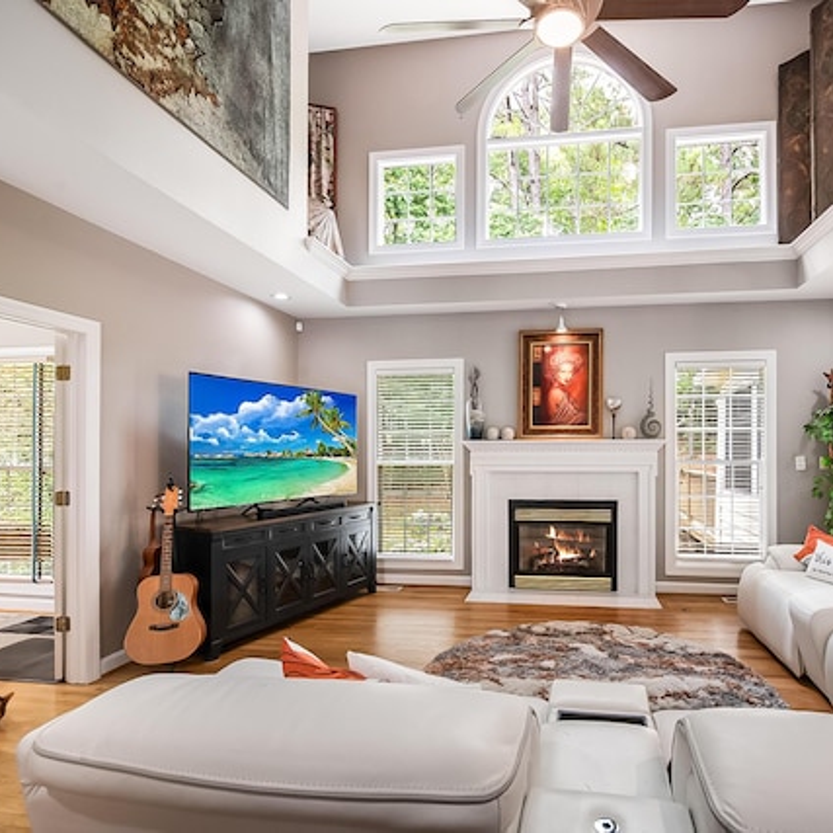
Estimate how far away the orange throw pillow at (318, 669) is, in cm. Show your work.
Edge pixels: (283, 639), (364, 680)
Physical size ≈ 20.3 cm
Size in pixels = √((364 − 283)² + (680 − 639)²) = 91 px
Focal length ≈ 600 px
Depth = focal length × physical size ÷ size in pixels = 600 × 20.3 ÷ 91 = 133.8 cm
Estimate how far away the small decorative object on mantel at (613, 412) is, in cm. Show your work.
Edge pixels: (613, 396), (613, 438)
Physical size ≈ 36.8 cm
Size in pixels = 438 − 396 = 42 px
Depth = focal length × physical size ÷ size in pixels = 600 × 36.8 ÷ 42 = 525.7 cm
